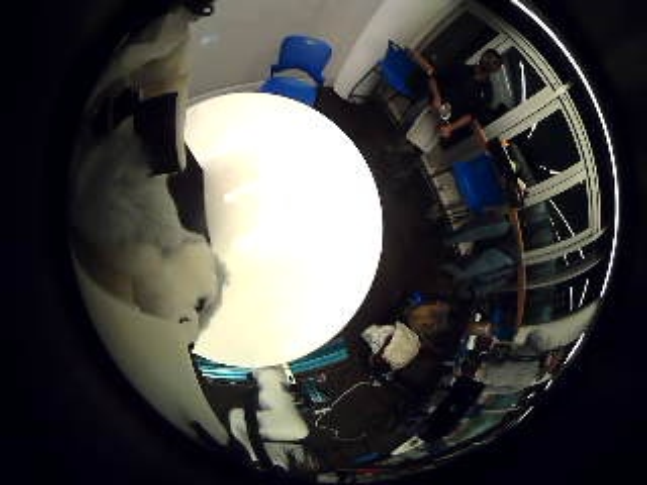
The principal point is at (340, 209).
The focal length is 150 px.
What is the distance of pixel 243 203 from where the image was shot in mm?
425

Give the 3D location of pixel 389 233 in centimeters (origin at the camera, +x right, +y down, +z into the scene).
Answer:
(49.5, 28.3, 153.9)

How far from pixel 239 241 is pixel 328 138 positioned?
0.529 metres

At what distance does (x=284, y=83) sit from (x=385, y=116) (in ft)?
6.114

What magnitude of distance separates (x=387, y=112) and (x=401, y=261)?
248.2cm

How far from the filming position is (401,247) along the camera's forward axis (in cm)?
155.1

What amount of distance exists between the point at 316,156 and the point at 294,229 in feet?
0.973

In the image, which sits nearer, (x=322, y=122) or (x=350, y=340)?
(x=322, y=122)

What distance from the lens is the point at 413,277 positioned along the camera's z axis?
1494 millimetres

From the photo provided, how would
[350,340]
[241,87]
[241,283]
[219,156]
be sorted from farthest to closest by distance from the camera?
[241,87], [350,340], [219,156], [241,283]

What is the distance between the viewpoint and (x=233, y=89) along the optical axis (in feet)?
3.901

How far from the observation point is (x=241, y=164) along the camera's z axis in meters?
0.451

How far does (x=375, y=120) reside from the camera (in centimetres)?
213.4

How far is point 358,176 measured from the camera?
24.88 inches

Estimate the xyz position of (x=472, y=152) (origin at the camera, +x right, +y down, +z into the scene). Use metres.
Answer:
(1.921, -0.799, 1.704)

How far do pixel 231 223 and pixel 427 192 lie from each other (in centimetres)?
234.8

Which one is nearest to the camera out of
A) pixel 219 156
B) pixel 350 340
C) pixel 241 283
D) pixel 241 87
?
pixel 241 283

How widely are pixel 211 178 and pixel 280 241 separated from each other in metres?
0.316

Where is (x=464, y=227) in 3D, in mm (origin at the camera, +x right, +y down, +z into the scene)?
(1091, 186, 1112)

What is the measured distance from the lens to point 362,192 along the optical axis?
616 millimetres

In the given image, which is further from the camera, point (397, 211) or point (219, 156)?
point (397, 211)

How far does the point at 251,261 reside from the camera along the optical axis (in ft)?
1.271

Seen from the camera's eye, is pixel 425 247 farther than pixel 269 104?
Yes
